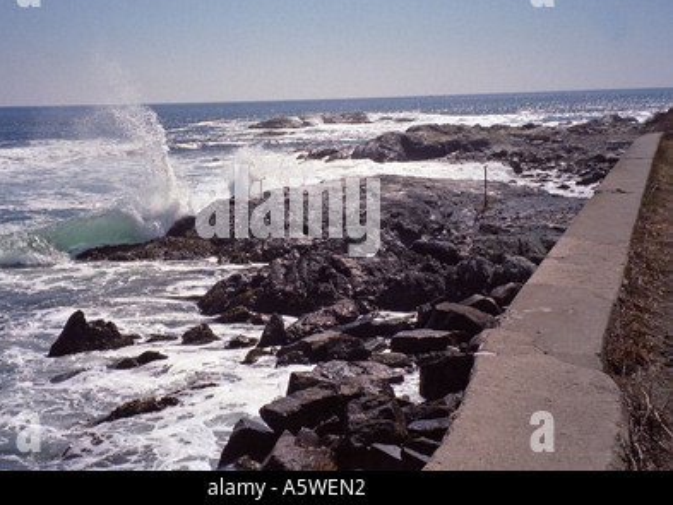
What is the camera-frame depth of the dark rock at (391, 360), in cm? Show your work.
Opposite edges: (369, 358), (412, 361)
Real size across the line of sight ≈ 36.1 cm
Size in the image = sqrt((412 - 369)^2 + (361 - 358)^2) = 43 px
Focal length ≈ 600 px
Depth = focal length * real size / size in the image = 600 * 36.1 / 43 = 503.7 cm
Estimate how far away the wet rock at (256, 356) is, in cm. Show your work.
Opposite edges: (240, 362), (266, 348)
Real size across the line of sight ≈ 29.0 cm
Size in the image = sqrt((266 - 240)^2 + (362 - 348)^2) = 30 px
Depth = focal length * real size / size in the image = 600 * 29.0 / 30 = 580.0 cm
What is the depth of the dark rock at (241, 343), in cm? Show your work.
Opposite edges: (226, 343), (257, 341)
Real size across the line of sight ≈ 33.8 cm
Size in the image = sqrt((257 - 226)^2 + (343 - 341)^2) = 31 px
Depth = focal length * real size / size in the image = 600 * 33.8 / 31 = 654.2 cm
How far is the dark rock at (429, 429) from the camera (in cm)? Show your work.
Opposite edges: (407, 426), (451, 422)
Real size across the line of sight ≈ 24.3 cm
Size in the image = sqrt((451 - 407)^2 + (426 - 422)^2) = 44 px
Depth = focal length * real size / size in the image = 600 * 24.3 / 44 = 331.4 cm
